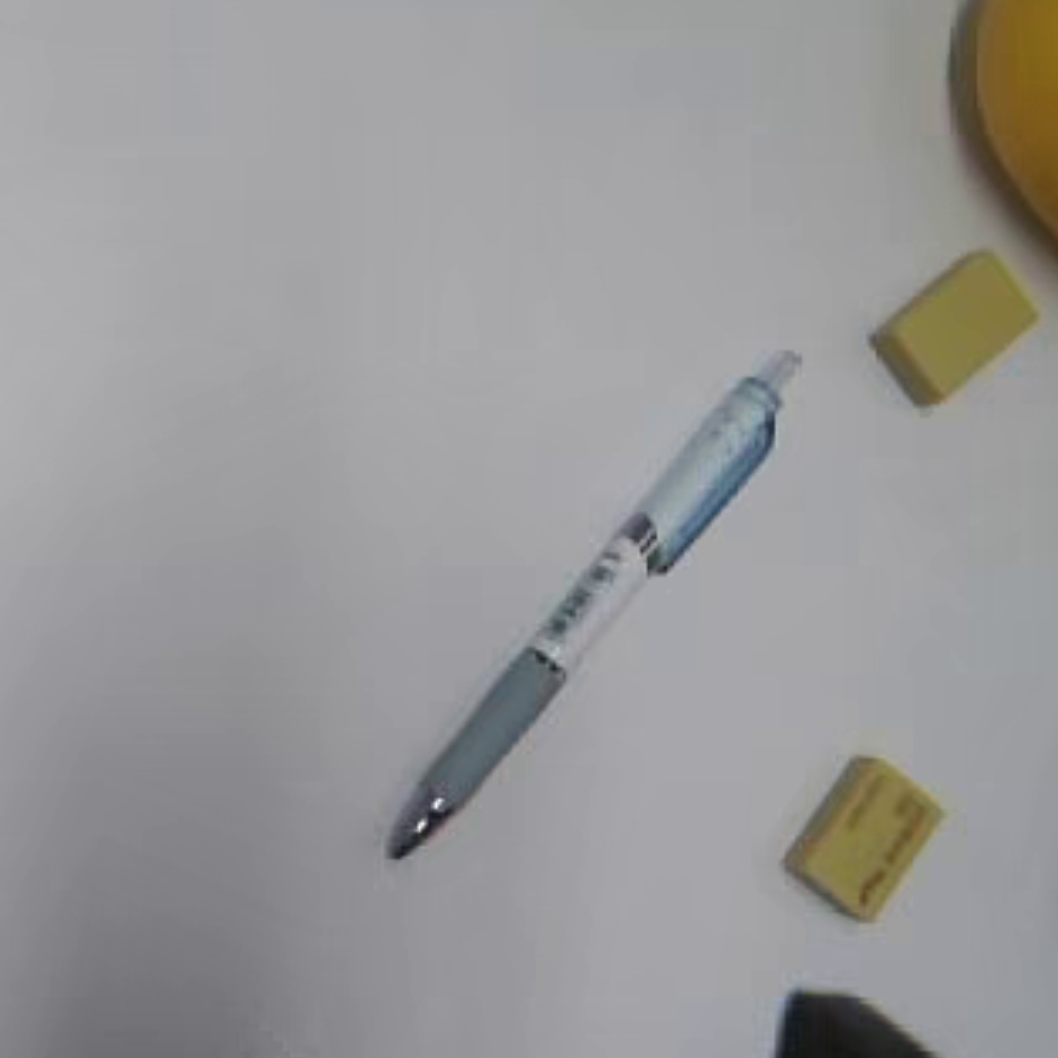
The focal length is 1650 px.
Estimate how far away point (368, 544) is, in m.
0.37
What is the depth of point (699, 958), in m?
0.38
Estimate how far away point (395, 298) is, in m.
0.37
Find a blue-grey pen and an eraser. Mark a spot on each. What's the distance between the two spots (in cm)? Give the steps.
Blue-grey pen: pixel (729, 449), depth: about 37.6 cm
Eraser: pixel (870, 827), depth: about 38.0 cm
Difference across the image: about 9.2 cm
Depth difference = 38.0 - 37.6 = 0.4 cm
Straight-line distance = sqrt(difference across the image^2 + depth difference^2) = sqrt(9.2^2 + 0.4^2) = 9.2 cm
